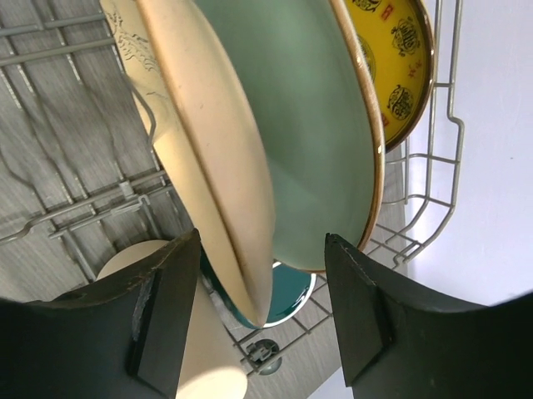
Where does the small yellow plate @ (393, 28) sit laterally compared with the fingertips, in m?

0.085 m right.

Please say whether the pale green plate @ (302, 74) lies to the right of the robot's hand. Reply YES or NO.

YES.

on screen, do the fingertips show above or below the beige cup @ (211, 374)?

Above.

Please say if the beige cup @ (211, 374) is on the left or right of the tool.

Left.

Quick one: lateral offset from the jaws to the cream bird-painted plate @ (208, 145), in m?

0.013 m left.

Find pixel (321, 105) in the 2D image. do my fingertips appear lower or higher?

Lower.

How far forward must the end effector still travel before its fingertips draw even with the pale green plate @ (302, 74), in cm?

4.9 cm.

